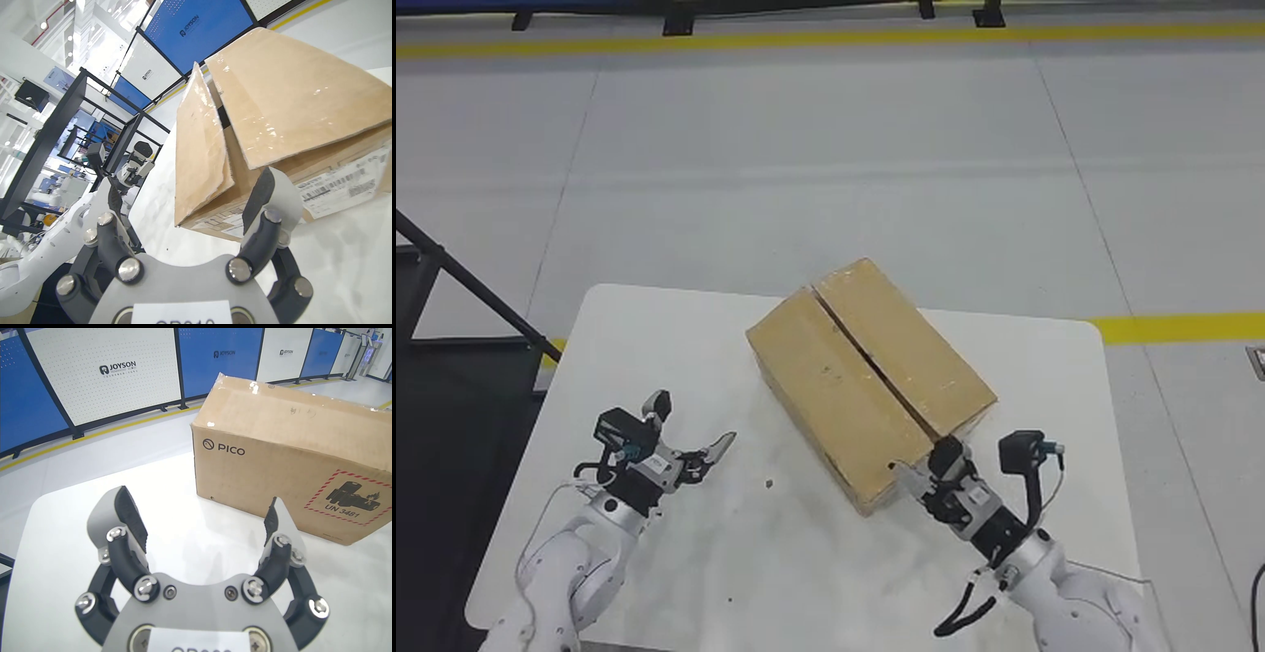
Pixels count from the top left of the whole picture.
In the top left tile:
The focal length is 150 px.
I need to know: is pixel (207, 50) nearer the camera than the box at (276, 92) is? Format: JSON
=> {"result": false}
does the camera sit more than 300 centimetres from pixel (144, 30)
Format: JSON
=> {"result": false}
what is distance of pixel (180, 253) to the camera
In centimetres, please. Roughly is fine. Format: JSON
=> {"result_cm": 38}
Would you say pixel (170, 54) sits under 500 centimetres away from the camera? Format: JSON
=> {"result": true}
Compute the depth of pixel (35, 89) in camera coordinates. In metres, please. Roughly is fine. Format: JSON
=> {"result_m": 2.61}
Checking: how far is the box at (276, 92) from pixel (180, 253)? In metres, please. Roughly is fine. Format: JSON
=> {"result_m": 0.40}
